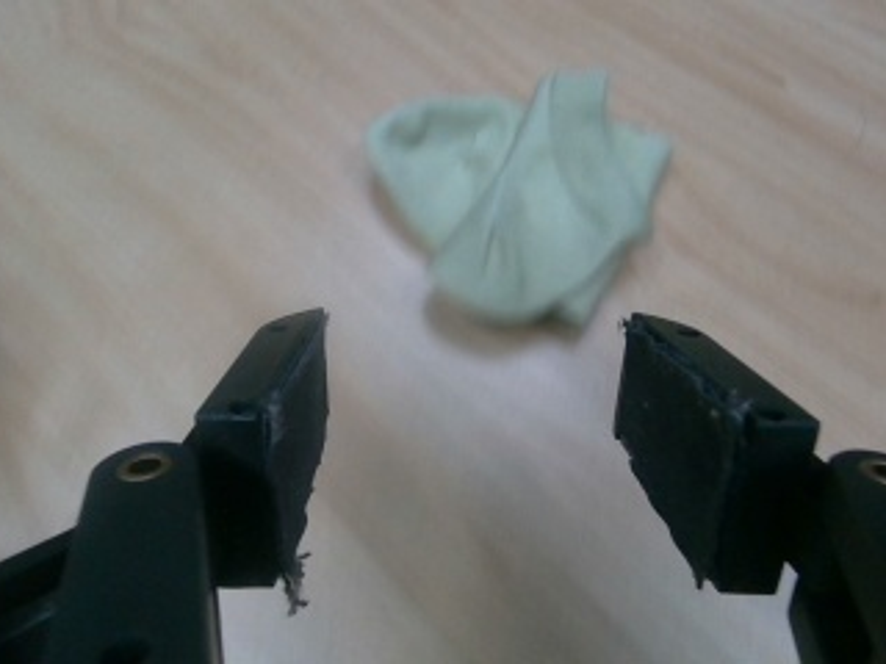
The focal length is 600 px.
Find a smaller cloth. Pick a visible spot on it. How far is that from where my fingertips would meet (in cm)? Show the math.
Where the fingertips would meet: at (461, 366), depth: about 11.2 cm
Smaller cloth: at (519, 186), depth: about 20.1 cm
Forward = object depth - fingertip depth = 20.1 - 11.2 = 8.9 cm
Right of the fingertips: about 2.6 cm
Down from the fingertips: about -5.5 cm
Total distance = sqrt(forward^2 + right^2 + down^2) = sqrt(8.9^2 + 2.6^2 + (-5.5)^2) = 10.8 cm
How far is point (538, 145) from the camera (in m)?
0.203
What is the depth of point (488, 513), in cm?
16.6
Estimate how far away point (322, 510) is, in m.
0.167
